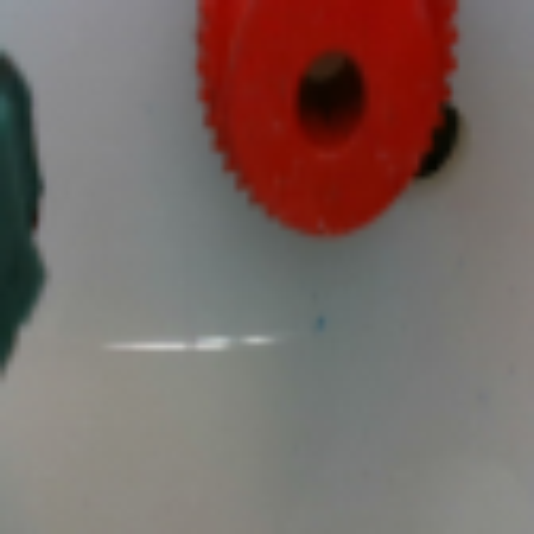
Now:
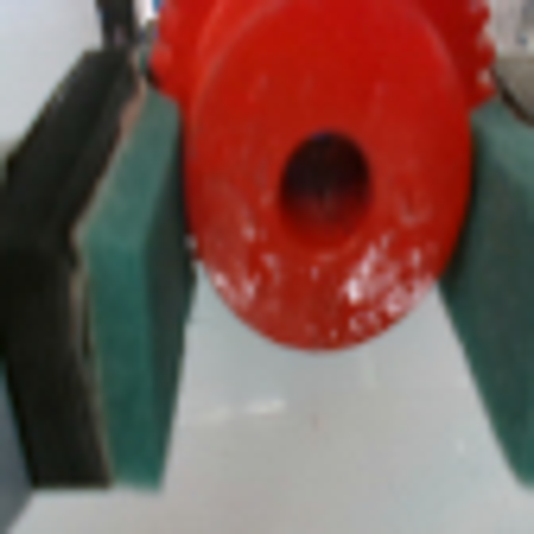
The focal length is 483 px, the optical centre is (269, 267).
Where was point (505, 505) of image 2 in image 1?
out of view
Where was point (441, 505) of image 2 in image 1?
out of view
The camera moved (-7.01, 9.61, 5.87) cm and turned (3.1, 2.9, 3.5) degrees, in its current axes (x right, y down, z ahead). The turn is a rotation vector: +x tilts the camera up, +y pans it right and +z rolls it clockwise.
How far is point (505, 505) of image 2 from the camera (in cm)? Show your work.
Match in image 1: out of view, so can't triangulate
Depth by eye ≈ 39.0 cm
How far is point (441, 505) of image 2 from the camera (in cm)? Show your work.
Match in image 1: out of view, so can't triangulate
Depth by eye ≈ 38.5 cm
